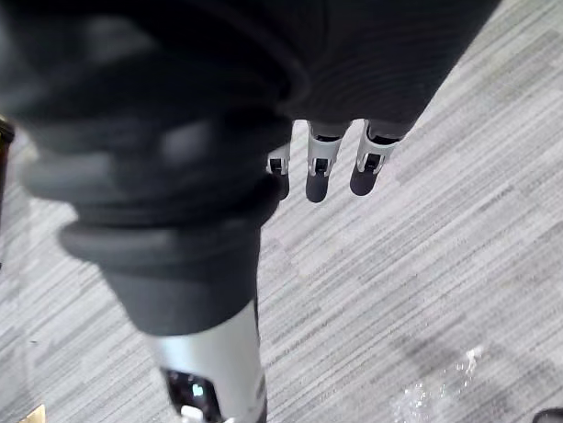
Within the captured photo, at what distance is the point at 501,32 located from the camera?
2.137 feet

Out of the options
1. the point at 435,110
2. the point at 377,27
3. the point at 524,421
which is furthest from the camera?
the point at 435,110

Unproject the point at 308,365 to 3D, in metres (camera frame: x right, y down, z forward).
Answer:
(0.051, 0.293, 0.513)

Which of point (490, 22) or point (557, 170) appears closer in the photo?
point (557, 170)

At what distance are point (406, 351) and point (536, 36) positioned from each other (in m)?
0.719

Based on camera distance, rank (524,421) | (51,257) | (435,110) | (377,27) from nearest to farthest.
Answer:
(377,27), (524,421), (435,110), (51,257)

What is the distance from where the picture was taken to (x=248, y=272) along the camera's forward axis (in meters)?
0.071

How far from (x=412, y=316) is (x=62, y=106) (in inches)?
21.67

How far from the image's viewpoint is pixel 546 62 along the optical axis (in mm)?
580

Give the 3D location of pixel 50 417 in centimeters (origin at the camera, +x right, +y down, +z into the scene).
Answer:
(-62.4, 55.8, 69.8)

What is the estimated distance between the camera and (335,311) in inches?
21.13

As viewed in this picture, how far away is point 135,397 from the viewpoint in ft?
2.080

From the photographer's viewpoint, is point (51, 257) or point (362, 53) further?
point (51, 257)

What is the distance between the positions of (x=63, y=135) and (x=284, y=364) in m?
0.575

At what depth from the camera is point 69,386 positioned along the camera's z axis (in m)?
0.719

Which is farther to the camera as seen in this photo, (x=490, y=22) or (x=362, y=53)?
(x=490, y=22)

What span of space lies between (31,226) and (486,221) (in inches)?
61.33

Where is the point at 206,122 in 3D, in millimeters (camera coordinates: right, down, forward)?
(-14, -16, 51)

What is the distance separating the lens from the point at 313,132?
0.152 m

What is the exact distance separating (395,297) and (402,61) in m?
0.513

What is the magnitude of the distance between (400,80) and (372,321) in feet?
1.674

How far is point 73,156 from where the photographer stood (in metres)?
0.054

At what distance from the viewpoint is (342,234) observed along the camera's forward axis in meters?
0.598
